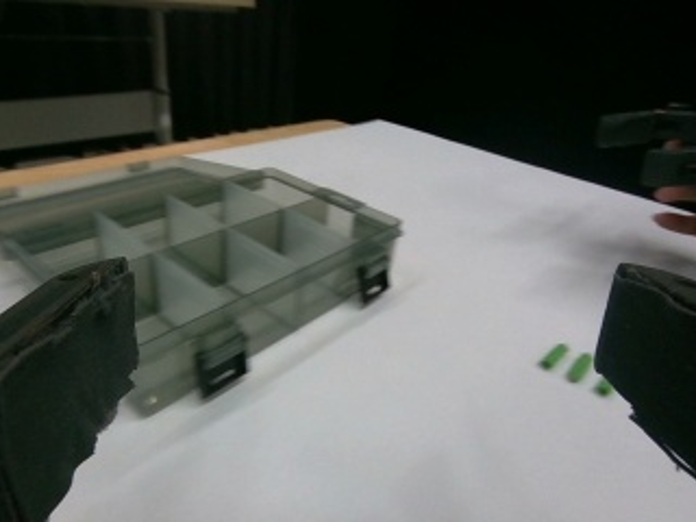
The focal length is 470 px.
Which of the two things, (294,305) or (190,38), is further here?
(190,38)

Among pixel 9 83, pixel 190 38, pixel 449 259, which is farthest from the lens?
pixel 190 38

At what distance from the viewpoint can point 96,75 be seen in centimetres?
174.2

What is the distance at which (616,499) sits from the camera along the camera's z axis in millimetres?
202

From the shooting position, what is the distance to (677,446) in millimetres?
76

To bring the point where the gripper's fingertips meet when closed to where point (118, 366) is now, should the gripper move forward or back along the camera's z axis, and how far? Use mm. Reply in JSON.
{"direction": "back", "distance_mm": 34}

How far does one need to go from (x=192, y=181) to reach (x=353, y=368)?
0.26 meters

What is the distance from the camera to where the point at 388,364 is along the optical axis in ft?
0.83

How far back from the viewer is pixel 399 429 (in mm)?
217

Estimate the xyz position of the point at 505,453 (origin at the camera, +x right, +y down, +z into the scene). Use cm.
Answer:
(7.0, 8.6, 21.4)

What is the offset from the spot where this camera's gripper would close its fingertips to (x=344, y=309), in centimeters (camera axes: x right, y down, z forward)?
(-0.6, 2.2, 17.7)

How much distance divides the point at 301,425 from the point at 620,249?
1.127ft

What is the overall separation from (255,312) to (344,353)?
5.7cm

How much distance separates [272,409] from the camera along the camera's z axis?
216 mm

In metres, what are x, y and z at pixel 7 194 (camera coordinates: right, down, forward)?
(-0.268, -0.052, 0.355)

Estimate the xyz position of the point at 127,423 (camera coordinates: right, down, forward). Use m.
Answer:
(-0.095, 0.070, 0.197)

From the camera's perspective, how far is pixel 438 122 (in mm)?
1154

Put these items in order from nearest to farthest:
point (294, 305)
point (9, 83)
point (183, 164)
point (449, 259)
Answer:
point (294, 305) → point (449, 259) → point (183, 164) → point (9, 83)

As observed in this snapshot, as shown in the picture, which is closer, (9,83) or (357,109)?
(357,109)

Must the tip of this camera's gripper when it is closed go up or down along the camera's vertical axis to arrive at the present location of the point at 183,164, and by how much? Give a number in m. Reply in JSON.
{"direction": "up", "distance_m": 0.100}

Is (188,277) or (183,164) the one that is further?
(183,164)

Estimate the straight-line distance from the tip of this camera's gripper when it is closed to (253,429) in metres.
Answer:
0.12

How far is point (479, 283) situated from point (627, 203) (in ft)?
0.95

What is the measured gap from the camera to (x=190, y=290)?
0.23 meters

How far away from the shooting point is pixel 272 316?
0.24 metres

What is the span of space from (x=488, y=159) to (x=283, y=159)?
26.5 cm

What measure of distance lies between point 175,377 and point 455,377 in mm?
141
